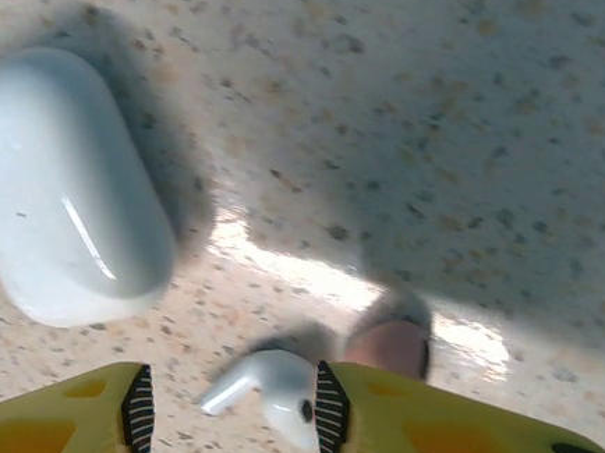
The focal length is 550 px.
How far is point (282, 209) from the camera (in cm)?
11.2
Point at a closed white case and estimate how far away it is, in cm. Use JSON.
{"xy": [56, 187], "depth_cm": 10.7}
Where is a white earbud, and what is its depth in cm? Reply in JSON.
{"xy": [271, 393], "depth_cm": 11.5}
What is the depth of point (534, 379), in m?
0.104
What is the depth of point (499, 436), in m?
0.064
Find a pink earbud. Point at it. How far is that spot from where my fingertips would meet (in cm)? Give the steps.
Where the fingertips would meet: at (233, 389), depth ≈ 9.3 cm
Pink earbud: at (388, 344), depth ≈ 10.7 cm
Ahead = object depth − fingertip depth = 10.7 − 9.3 = 1.4 cm
Right of the fingertips ≈ 3.1 cm
Down from the fingertips ≈ -0.3 cm
Distance = √(ahead² + right² + down²) = √(1.4² + 3.1² + (-0.3)²) = 3.4 cm
